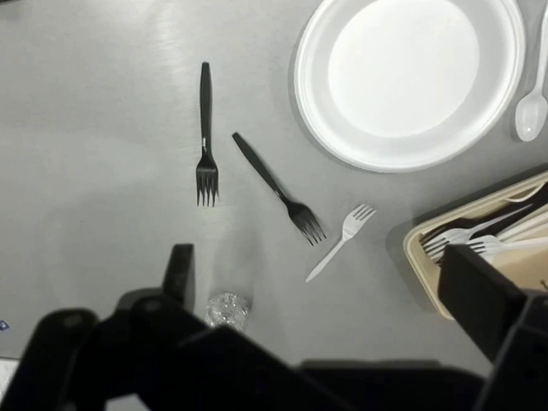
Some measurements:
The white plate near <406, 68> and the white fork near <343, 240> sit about 22.5 centimeters from each other.
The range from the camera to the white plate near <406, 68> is 50.6 centimeters.
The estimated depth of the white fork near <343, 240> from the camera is 61.0 centimeters.
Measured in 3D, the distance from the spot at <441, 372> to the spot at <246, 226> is 51.7 centimeters.
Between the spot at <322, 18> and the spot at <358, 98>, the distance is 9.8 centimeters.
